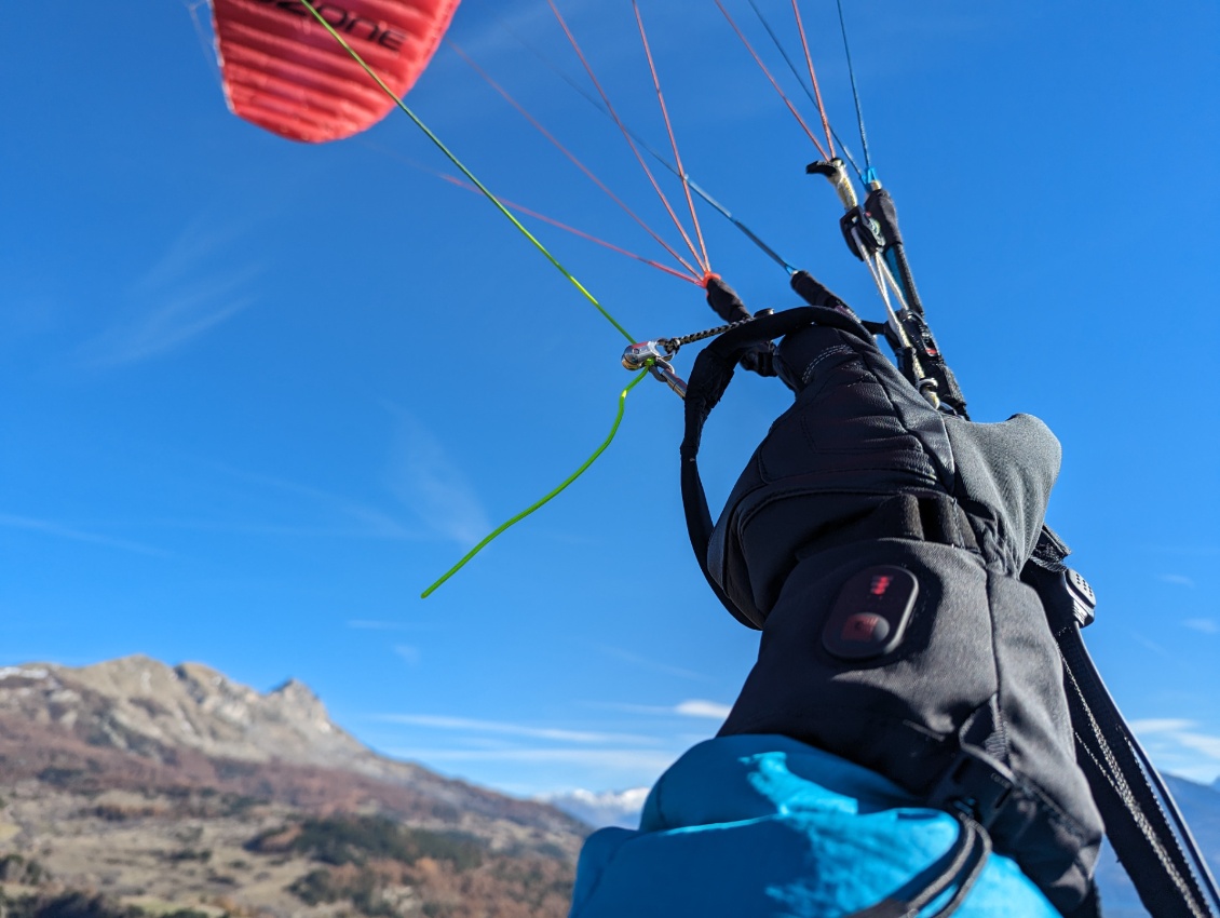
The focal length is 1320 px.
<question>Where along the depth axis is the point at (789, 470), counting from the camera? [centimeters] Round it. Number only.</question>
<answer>56</answer>
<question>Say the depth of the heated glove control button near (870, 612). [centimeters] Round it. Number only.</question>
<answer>49</answer>
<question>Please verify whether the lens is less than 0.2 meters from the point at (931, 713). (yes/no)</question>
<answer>No</answer>
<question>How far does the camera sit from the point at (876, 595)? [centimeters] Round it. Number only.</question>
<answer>50</answer>
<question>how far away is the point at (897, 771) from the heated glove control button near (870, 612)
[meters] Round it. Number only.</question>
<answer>0.06</answer>
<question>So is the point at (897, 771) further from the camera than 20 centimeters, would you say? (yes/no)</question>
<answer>Yes</answer>
